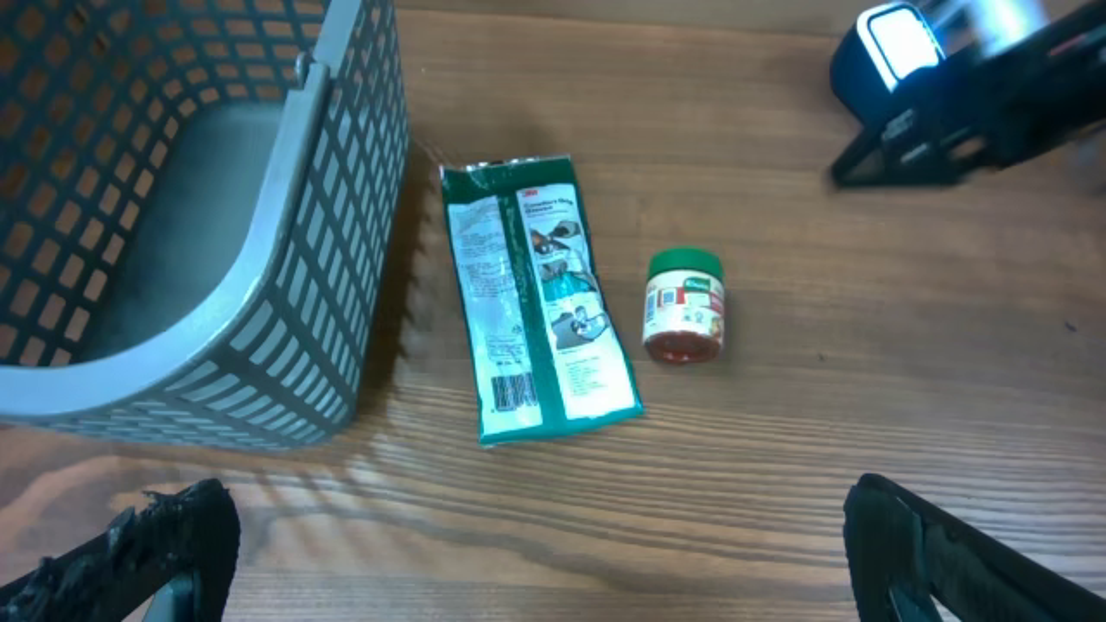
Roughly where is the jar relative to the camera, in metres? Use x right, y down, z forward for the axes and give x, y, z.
(0.107, -0.017, 0.460)
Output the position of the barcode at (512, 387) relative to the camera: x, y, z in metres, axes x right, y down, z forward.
(-0.035, 0.063, 0.472)
